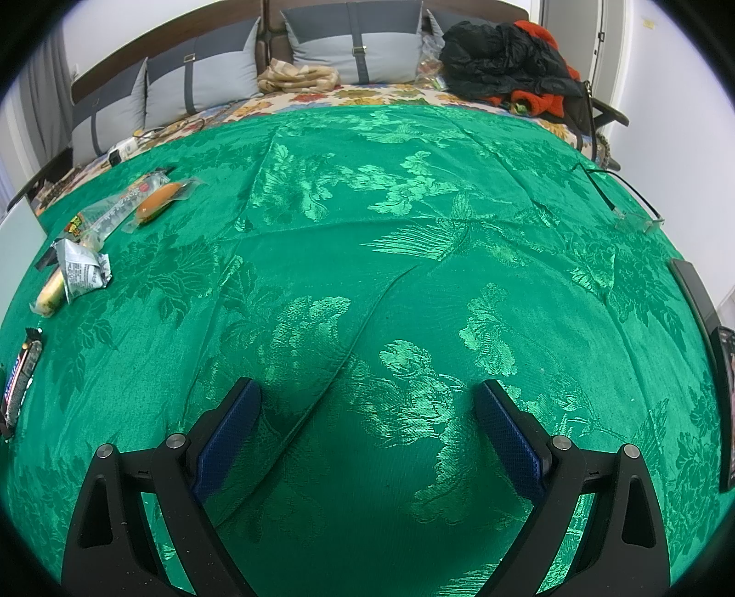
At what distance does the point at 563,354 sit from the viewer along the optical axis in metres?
0.124

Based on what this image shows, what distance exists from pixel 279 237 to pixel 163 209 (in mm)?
155

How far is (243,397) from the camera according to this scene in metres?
0.097

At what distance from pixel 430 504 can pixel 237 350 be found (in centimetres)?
11.2

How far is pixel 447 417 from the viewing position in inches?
4.36

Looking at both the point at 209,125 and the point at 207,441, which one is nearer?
the point at 207,441

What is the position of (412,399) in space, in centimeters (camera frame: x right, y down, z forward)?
(2.1, 4.1, 11.6)

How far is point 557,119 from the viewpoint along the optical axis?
2.293ft

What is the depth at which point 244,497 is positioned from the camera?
0.088 metres

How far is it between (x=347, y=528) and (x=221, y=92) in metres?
1.315

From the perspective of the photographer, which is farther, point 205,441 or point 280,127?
point 280,127

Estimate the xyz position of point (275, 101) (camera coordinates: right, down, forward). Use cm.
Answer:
(-30.4, -69.6, 75.2)

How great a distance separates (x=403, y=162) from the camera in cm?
24.6

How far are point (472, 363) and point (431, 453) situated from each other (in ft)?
0.152

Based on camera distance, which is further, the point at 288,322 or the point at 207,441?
the point at 288,322

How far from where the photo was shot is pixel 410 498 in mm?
91

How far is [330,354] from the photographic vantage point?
129 millimetres

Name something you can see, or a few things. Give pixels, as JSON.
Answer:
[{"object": "packets", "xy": [83, 271]}]
